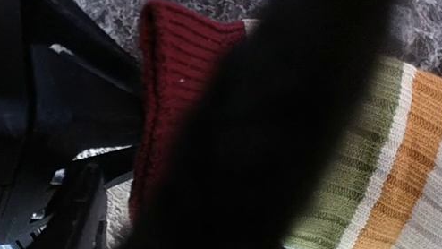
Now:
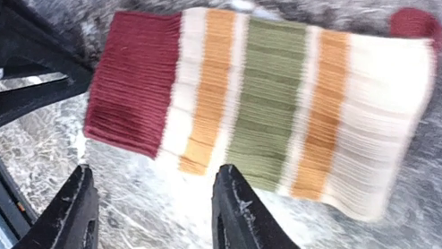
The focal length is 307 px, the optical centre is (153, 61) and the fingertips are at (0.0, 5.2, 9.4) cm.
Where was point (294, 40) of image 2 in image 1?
[389, 84]
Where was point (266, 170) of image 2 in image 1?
[321, 234]
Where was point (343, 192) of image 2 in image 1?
out of view
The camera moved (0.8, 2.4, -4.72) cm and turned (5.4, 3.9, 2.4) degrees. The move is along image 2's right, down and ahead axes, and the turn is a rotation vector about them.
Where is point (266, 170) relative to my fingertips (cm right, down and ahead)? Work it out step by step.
Match in image 1: (321, 234)
Lens distortion: too large to triangulate
Depth by eye ≈ 14.3 cm
Right of the camera ≈ 5.7 cm
Down from the camera ≈ 5.6 cm
Offset = (right, down, depth) - fingertips = (5.7, 5.6, 14.3) - (0.0, 5.2, 9.4) = (5.7, 0.4, 4.9) cm
Between the fingers? no
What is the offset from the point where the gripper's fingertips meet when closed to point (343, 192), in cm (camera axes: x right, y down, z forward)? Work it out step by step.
Match in image 1: out of view, so can't triangulate
Depth by eye ≈ 12.5 cm
Right of the camera ≈ 9.6 cm
Down from the camera ≈ 6.6 cm
Offset = (right, down, depth) - fingertips = (9.6, 6.6, 12.5) - (0.0, 5.2, 9.4) = (9.6, 1.4, 3.1) cm
Between the fingers? no
